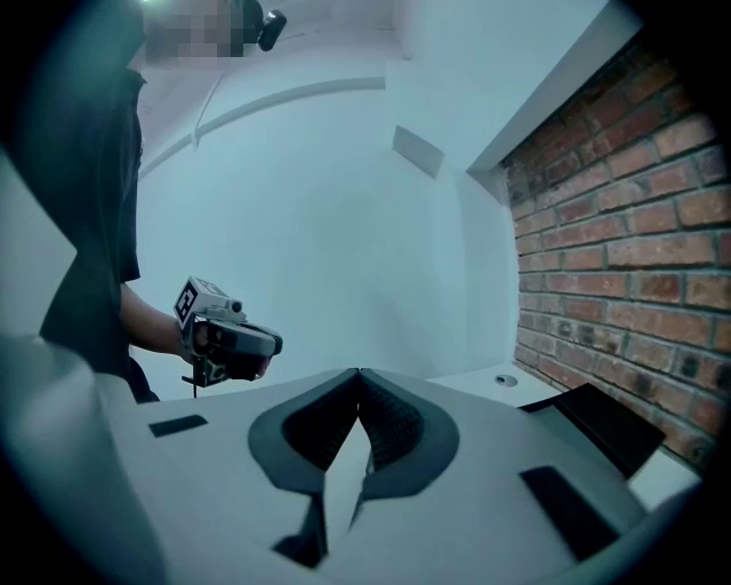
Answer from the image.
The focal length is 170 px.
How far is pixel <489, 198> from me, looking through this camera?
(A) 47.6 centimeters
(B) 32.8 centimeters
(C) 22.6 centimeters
(A)

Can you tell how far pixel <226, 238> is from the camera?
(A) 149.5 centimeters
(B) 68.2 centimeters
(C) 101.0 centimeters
(B)

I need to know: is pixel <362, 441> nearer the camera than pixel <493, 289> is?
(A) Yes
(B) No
(A)

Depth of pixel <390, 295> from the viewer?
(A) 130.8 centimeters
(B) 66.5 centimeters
(B)

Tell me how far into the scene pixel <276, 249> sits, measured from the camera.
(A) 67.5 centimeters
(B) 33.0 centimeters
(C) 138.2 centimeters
(A)

